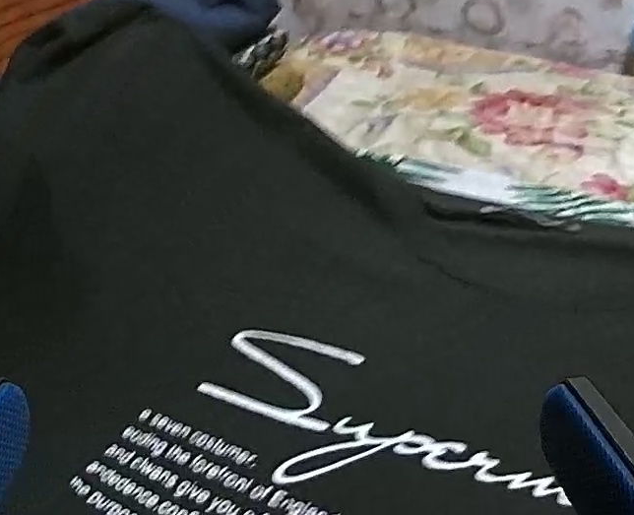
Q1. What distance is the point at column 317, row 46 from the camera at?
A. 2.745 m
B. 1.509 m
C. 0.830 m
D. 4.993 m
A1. B

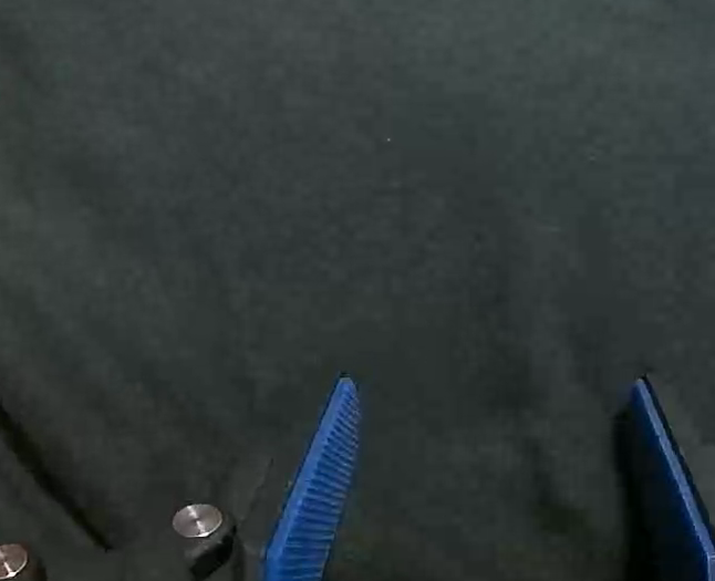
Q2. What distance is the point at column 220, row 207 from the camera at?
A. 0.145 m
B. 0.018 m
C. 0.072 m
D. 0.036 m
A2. A

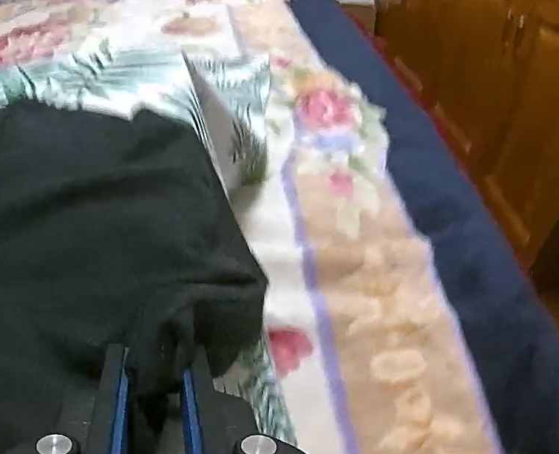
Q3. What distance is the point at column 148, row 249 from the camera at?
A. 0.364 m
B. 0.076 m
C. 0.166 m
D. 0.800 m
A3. C

